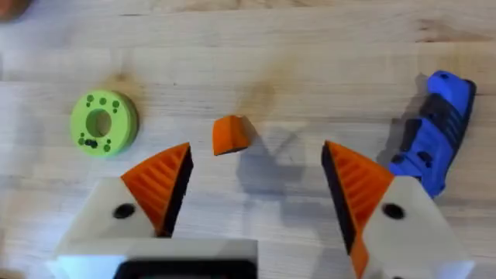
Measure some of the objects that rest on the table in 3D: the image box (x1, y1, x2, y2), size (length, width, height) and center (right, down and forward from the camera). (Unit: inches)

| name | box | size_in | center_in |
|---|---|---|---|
| orange plastic block | [212, 115, 250, 156] | [1.5, 1.1, 3.4] | [-0.6, -0.2, 12.2] |
| blue utility knife | [388, 71, 477, 198] | [4.6, 2.0, 1.6] | [7.5, -0.3, 11.5] |
| green plastic ring | [71, 90, 138, 157] | [3.6, 3.3, 1.1] | [-7.4, -0.8, 14.8] |

